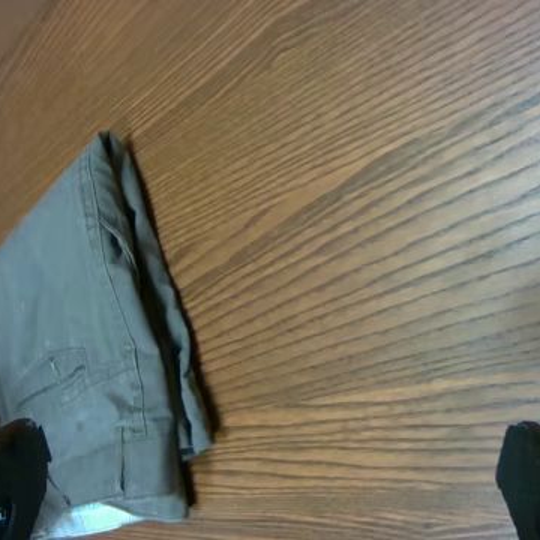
Input: How much distance separates the camera from the grey cloth located at (75, 336)?
Output: 41.2 centimetres
Input: Does the grey cloth located at (75, 336) lie left or right of the jaws?
Output: left
